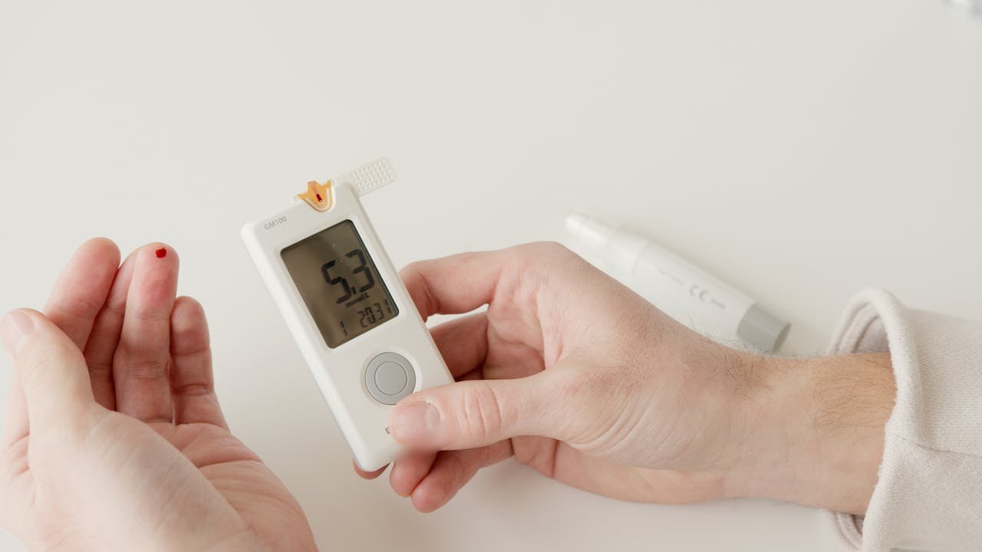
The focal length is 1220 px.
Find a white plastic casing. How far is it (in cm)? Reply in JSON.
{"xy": [360, 348], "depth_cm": 41.1}
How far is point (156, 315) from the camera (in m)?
0.428
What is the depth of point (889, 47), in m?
0.536
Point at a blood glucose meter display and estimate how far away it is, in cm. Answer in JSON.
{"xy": [339, 283], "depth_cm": 41.5}
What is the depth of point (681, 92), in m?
0.529
